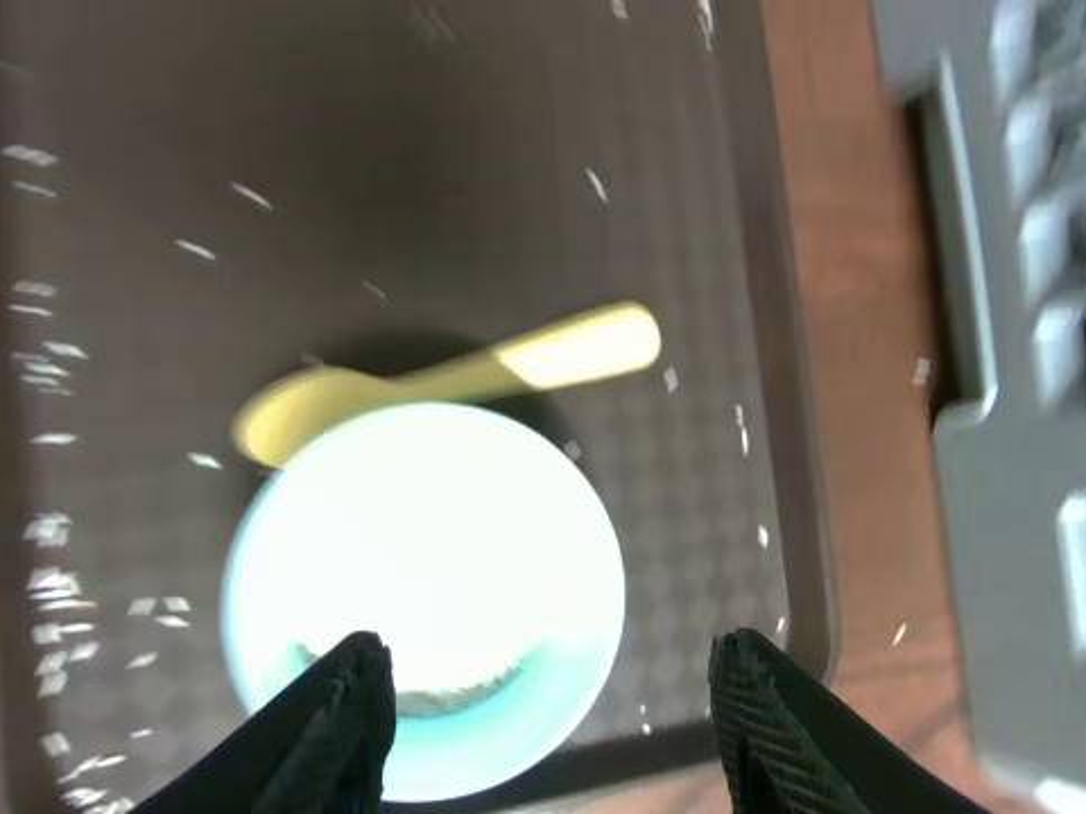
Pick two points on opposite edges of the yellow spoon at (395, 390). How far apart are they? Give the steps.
Physical size ≈ 16.6 cm
Opposite edges: (233, 434), (655, 321)
Size in pixels = sqrt((655 - 233)^2 + (434 - 321)^2) = 437 px
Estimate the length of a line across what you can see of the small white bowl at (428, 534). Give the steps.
Physical size ≈ 12.5 cm
Opposite edges: (265, 488), (591, 700)
Size in pixels = sqrt((591 - 265)^2 + (700 - 488)^2) = 389 px
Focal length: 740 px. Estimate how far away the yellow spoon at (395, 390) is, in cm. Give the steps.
Distance = focal length * physical size / size in pixels = 740 * 16.6 / 437 = 28.1 cm
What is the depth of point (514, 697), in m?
0.263
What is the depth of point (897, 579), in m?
0.323
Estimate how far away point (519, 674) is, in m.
0.269
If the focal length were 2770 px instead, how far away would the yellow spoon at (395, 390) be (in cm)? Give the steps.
Distance = focal length * physical size / size in pixels = 2770 * 16.6 / 437 = 105.2 cm
